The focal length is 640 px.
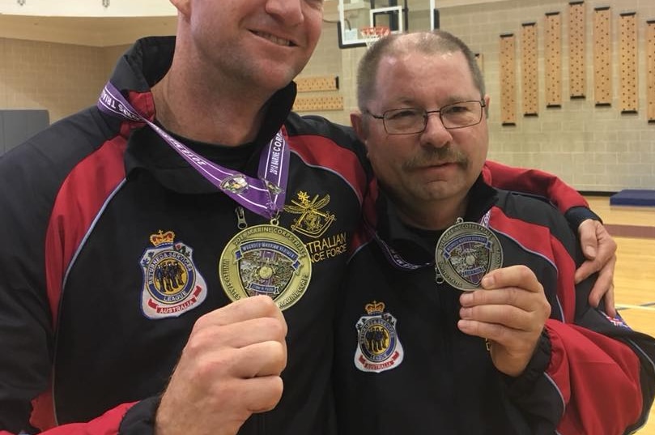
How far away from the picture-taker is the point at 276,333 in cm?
100

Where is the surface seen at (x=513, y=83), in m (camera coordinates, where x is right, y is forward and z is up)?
(3.21, 11.07, 2.31)

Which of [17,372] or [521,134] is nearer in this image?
[17,372]

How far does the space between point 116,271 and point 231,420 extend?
1.45ft

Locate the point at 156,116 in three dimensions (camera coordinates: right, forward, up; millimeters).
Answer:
(-382, 1435, 226)

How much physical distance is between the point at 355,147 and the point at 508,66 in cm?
1006

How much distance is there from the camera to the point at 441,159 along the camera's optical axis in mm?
1540

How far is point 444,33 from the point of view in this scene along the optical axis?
1.67 m

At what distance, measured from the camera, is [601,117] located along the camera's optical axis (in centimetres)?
1043

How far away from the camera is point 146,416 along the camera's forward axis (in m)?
1.05

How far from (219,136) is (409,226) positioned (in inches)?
21.2

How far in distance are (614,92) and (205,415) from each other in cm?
1071

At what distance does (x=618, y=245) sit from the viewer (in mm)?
7289

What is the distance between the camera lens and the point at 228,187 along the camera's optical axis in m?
1.36

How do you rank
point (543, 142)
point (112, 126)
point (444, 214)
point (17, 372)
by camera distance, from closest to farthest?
1. point (17, 372)
2. point (112, 126)
3. point (444, 214)
4. point (543, 142)

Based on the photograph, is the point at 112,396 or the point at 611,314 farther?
the point at 611,314

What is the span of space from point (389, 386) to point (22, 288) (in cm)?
85

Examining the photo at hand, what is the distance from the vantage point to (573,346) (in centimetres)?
146

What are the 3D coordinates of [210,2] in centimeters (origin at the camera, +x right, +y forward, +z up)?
(-25, 134, 45)

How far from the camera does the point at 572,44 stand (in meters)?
10.5

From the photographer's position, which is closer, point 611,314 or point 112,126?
point 112,126

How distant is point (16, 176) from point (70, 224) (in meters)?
0.14

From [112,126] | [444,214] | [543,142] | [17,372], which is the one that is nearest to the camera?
[17,372]
